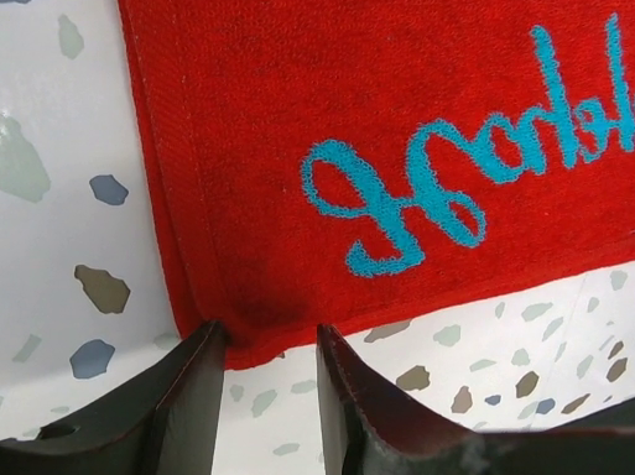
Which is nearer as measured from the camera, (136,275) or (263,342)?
(136,275)

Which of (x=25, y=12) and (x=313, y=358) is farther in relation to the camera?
(x=313, y=358)

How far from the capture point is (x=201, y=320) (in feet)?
0.490

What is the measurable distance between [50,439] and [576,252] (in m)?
0.196

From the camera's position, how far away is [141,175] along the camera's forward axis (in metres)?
0.124

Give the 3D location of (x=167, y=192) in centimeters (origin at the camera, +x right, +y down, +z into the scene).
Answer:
(-3.9, -1.2, 12.5)

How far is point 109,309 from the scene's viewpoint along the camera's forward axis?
0.139m

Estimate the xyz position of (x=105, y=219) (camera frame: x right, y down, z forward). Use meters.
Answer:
(-0.056, -0.005, 0.126)

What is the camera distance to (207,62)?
0.115 metres

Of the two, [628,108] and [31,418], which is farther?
[628,108]

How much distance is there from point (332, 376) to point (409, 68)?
8.6 cm

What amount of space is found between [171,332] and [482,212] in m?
0.111

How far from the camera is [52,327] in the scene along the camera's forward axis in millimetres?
134

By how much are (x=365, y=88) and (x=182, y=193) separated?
0.057 meters

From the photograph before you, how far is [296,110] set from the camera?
0.421ft

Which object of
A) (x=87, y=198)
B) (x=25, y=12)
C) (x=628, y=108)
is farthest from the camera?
(x=628, y=108)

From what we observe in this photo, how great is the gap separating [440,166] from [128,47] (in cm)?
9.5

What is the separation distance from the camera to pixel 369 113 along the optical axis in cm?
13.6

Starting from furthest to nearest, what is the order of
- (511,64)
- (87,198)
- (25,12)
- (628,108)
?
(628,108), (511,64), (87,198), (25,12)

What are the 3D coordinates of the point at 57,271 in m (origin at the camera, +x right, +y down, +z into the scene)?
(-0.071, 0.009, 0.127)

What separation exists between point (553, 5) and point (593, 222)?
88 mm

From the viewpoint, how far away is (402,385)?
211 millimetres

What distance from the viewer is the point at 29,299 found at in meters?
0.128
